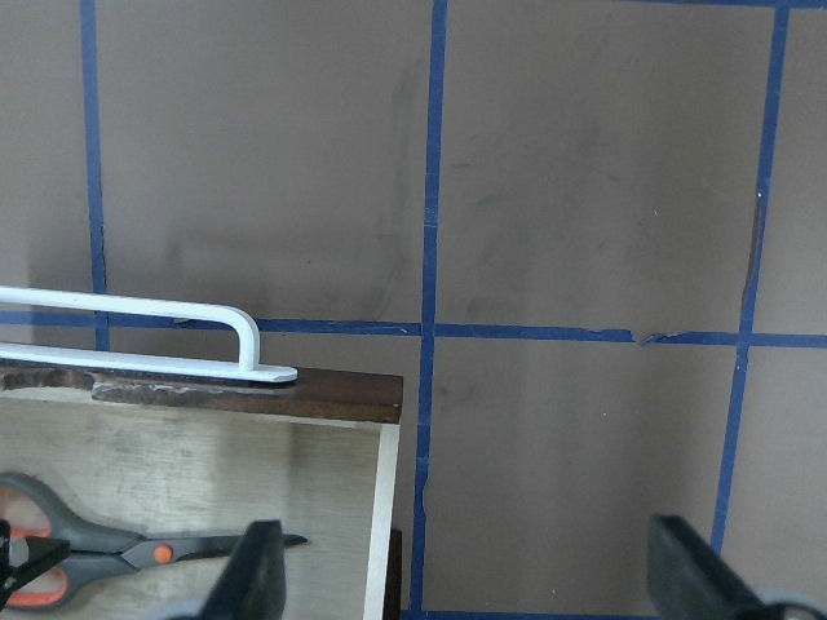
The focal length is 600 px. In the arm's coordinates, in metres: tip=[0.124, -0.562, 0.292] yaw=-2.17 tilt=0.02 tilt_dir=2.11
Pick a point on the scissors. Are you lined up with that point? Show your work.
Scissors: at (105, 552)
Going straight down, the gripper lands at: (437, 342)
Offset right in the picture ≈ -0.190 m
Offset up in the picture ≈ -0.094 m
Picture right, in the arm's axes = (cos(yaw), sin(yaw)) = (cos(-2.17), sin(-2.17)) = (-0.564, -0.826)
Picture up, in the arm's axes = (-sin(yaw), cos(yaw)) = (0.826, -0.564)
Move = offset right * picture right + offset up * picture up = -0.190 * (-0.564, -0.826) + (-0.094) * (0.826, -0.564) = (0.030, 0.210) m
Target = tip + move = (0.124, -0.562) + (0.030, 0.210) = (0.154, -0.352) m
Distance to move = sqrt(0.030^2 + 0.210^2) = 0.212 m
Lined up (within 0.02 m)? 0.212 >= 0.02, so no
